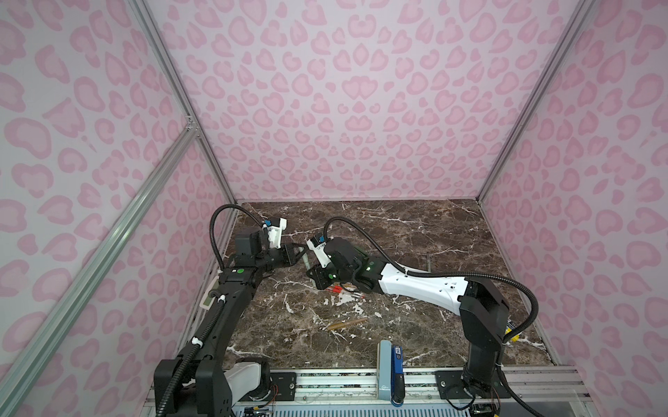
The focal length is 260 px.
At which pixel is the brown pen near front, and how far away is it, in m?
(331, 327), 0.857 m
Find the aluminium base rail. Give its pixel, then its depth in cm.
(562, 383), 76.6 cm
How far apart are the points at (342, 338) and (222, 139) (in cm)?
86.4
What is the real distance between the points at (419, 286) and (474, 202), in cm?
86.6
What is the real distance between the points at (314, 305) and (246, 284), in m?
0.390
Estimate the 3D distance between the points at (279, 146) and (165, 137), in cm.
38.6
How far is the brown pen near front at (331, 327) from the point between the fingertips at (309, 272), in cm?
20.6
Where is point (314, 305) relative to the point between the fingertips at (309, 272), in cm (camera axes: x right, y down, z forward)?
0.5, 13.4, 9.7
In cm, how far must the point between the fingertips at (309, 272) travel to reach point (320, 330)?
20.6
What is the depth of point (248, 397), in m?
0.731
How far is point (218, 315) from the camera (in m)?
0.488
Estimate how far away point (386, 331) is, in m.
0.850
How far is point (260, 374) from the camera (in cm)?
64.7
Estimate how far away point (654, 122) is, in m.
0.581
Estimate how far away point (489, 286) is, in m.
0.491
